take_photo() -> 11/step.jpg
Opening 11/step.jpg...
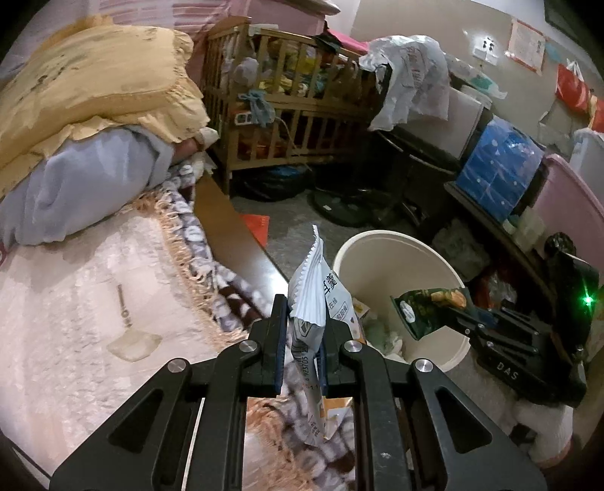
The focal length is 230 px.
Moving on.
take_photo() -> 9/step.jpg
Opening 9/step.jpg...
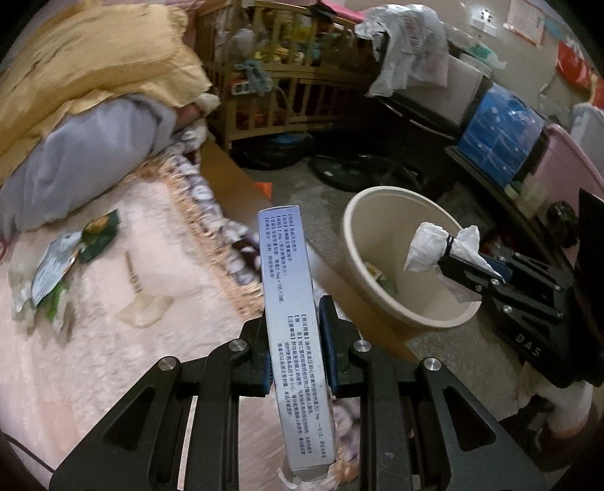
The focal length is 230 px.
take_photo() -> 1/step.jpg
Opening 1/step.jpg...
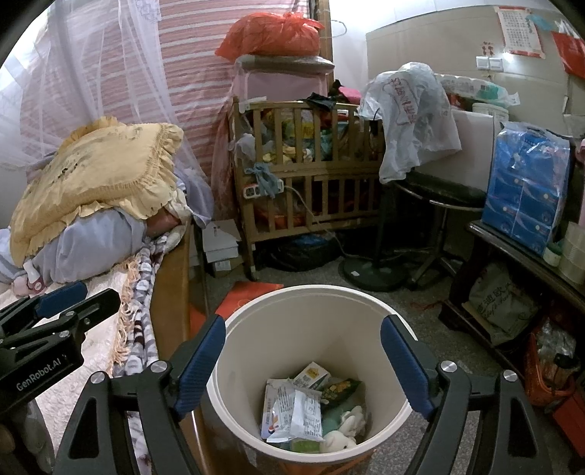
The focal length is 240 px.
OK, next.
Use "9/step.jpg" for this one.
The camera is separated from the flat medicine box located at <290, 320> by 81 mm.
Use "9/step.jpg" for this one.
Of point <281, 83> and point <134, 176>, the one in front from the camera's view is point <134, 176>.
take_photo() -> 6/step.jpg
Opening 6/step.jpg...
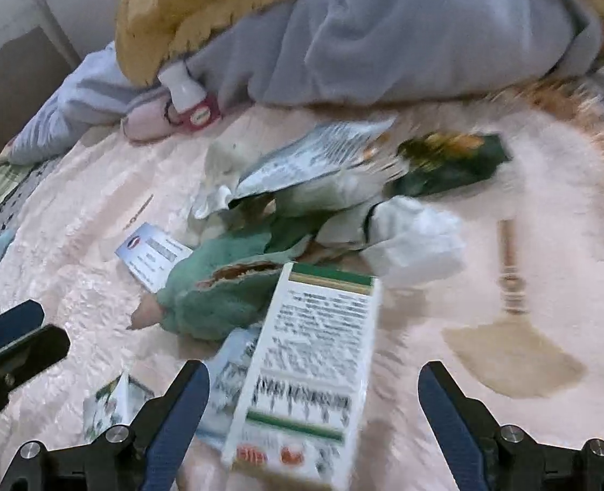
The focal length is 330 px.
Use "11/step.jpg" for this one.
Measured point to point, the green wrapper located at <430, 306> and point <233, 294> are 203 mm apart.
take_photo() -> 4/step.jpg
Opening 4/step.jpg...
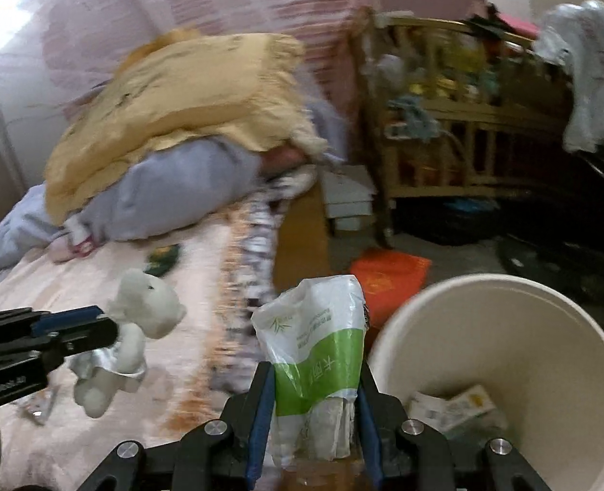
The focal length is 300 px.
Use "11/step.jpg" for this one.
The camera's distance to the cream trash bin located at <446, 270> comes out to 377 mm.
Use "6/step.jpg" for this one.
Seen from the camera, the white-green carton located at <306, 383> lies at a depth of 127 mm.
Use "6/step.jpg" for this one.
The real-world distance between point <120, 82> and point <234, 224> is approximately 490 mm.
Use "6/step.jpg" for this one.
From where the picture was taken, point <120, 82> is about 493 mm away.
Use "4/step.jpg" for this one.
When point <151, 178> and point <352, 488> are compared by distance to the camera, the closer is point <352, 488>.
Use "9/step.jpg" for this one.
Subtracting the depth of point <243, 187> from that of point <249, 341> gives -246 mm.
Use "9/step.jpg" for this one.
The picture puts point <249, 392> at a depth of 67 mm.
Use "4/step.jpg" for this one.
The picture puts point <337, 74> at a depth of 1291 mm.
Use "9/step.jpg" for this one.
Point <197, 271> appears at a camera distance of 223 mm.
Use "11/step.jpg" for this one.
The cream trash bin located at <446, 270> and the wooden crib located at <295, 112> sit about 877 mm from each other.
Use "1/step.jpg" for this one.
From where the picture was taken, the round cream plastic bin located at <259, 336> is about 350 mm away.
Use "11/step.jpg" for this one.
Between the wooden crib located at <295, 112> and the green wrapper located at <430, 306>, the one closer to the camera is the green wrapper.
